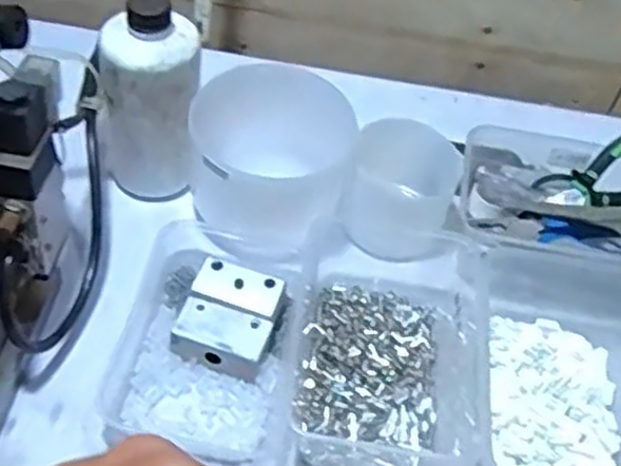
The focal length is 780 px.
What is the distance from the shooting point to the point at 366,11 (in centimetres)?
86.6

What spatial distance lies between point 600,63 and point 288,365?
550 millimetres

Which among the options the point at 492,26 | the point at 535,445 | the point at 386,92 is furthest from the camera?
the point at 492,26

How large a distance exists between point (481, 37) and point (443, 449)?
507mm

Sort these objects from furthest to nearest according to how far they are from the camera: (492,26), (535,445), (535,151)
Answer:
(492,26) > (535,151) > (535,445)

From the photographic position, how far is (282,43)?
0.909 meters

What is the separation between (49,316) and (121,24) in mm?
211

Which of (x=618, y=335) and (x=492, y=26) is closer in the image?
(x=618, y=335)

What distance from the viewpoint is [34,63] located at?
0.445 m

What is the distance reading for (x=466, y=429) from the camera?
1.724 ft

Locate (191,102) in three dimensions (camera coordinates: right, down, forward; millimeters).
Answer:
(-86, -94, 559)

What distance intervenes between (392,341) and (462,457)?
9.0 cm

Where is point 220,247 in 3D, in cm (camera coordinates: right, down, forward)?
(-6.8, 1.1, 59.1)

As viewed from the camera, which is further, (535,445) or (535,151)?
(535,151)

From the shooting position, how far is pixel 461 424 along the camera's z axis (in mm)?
527

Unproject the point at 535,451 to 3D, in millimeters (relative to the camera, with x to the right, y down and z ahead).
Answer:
(142, 138, 500)

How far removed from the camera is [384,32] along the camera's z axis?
0.882m

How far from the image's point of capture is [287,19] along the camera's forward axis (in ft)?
2.921

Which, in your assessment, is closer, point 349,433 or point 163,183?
point 349,433

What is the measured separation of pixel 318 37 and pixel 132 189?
37.4cm

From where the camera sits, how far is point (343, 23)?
0.884 m

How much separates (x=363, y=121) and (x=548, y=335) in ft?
0.681

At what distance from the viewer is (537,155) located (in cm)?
63.9
